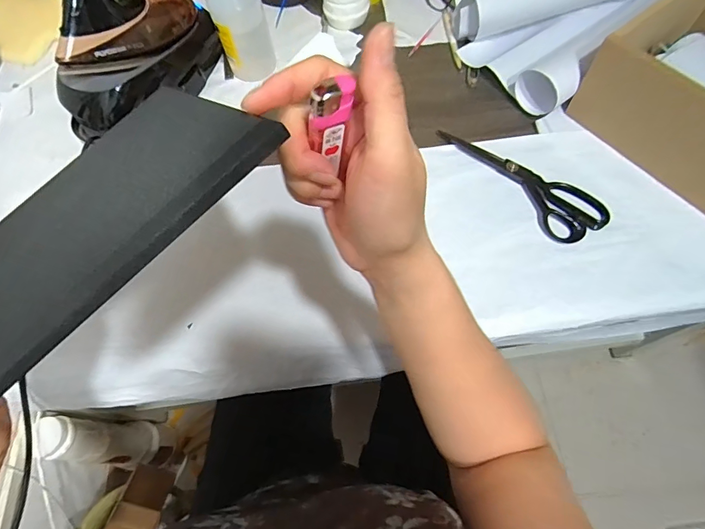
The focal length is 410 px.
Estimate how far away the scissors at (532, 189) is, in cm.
55.5
